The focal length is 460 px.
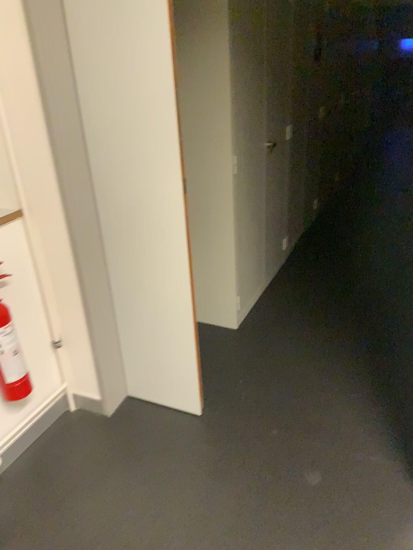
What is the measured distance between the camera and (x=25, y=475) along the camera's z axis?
1804 mm

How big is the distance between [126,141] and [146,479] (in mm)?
1262

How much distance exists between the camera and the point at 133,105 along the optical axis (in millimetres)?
1547

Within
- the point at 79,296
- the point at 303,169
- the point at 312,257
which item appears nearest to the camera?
the point at 79,296

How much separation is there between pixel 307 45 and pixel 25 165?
2550 mm

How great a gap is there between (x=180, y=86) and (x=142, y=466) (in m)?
1.71

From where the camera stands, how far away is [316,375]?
7.38 ft

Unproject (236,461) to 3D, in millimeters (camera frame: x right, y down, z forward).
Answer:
(122, 760, 1801)

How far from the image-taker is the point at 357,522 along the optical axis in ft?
5.08

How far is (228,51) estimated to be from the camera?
2072mm

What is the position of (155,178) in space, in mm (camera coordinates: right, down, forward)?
(-181, -325, 1637)

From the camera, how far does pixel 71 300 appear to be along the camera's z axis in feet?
6.16

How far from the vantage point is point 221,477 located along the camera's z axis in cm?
174

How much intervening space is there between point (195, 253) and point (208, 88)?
34.6 inches

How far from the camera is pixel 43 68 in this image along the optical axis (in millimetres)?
1492

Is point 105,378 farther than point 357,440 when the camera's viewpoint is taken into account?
Yes

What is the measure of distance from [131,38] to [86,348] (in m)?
1.22

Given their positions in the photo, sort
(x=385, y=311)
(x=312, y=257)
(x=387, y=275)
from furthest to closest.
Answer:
(x=312, y=257), (x=387, y=275), (x=385, y=311)

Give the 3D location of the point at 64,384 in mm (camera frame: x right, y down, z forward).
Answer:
(-645, 529, 2094)

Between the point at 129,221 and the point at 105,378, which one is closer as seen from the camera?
the point at 129,221

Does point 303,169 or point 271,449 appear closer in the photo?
point 271,449

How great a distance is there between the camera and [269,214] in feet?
9.82

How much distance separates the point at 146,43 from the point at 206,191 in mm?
1011
